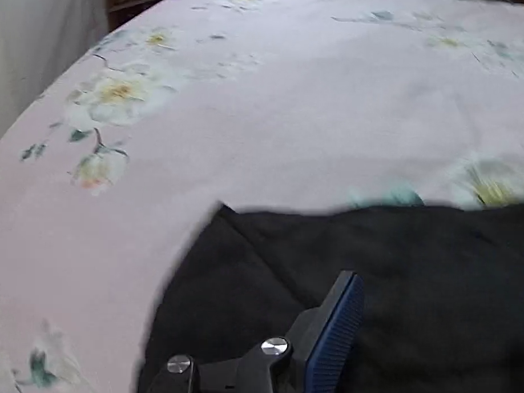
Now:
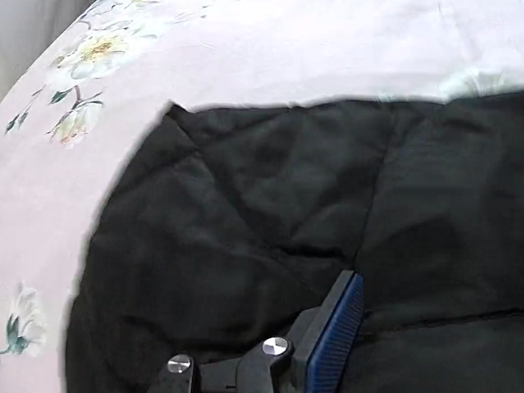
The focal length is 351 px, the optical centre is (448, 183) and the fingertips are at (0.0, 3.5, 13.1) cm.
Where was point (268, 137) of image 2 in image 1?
[313, 241]
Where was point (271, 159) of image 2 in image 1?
[316, 256]
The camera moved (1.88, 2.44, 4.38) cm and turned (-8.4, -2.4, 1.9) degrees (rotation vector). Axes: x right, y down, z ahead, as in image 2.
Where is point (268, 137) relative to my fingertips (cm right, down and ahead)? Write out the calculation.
In image 1: (313, 241)
Lens distortion: too large to triangulate
Estimated depth ≈ 15.7 cm
Right of the camera ≈ -8.9 cm
Down from the camera ≈ -2.3 cm
From the fingertips = (right, down, depth) - fingertips = (-8.9, -2.3, 15.7) - (0.0, 3.5, 13.1) = (-8.9, -5.8, 2.6) cm
Between the fingers? no
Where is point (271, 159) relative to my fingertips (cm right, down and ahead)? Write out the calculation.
In image 1: (316, 256)
Lens distortion: too large to triangulate
Estimated depth ≈ 15.1 cm
Right of the camera ≈ -8.4 cm
Down from the camera ≈ -1.2 cm
From the fingertips = (right, down, depth) - fingertips = (-8.4, -1.2, 15.1) - (0.0, 3.5, 13.1) = (-8.4, -4.7, 2.0) cm
Between the fingers? no
